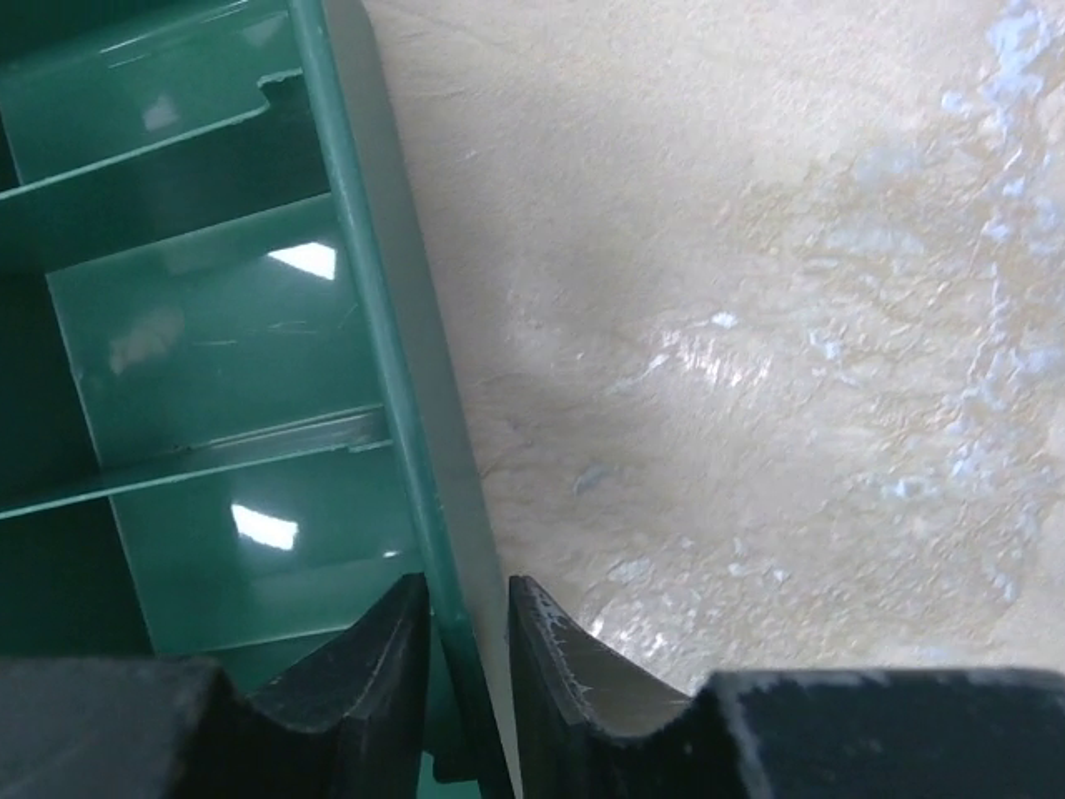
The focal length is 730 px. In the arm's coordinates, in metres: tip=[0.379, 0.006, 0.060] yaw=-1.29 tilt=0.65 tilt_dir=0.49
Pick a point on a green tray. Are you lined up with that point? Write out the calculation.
Green tray: at (113, 420)
Going straight down, the gripper lands at: (465, 586)
Offset right in the picture ≈ -0.110 m
Offset up in the picture ≈ 0.027 m
Picture right, in the arm's axes = (cos(yaw), sin(yaw)) = (cos(-1.29), sin(-1.29)) = (0.277, -0.961)
Picture up, in the arm's axes = (-sin(yaw), cos(yaw)) = (0.961, 0.277)
Move = offset right × picture right + offset up × picture up = -0.110 × (0.277, -0.961) + 0.027 × (0.961, 0.277) = (-0.005, 0.113) m
Target = tip + move = (0.379, 0.006) + (-0.005, 0.113) = (0.374, 0.119) m
Distance to move = √((-0.005)² + 0.113²) = 0.113 m
Lined up (within 0.02 m)? 0.113 ≥ 0.02, so no
